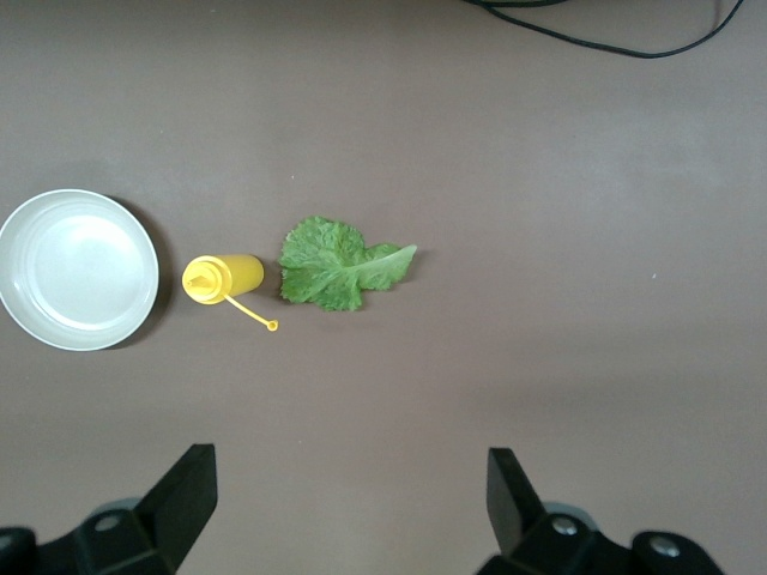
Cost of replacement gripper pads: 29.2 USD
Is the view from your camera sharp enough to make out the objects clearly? Yes, the objects on the surface look reasonably sharp and easy to make out.
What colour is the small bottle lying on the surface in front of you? Bright yellow
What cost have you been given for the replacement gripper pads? The replacement gripper pads cost 29.2 USD.
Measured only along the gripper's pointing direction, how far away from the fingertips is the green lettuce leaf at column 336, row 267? 41 cm
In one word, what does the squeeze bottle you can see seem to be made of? Plastic
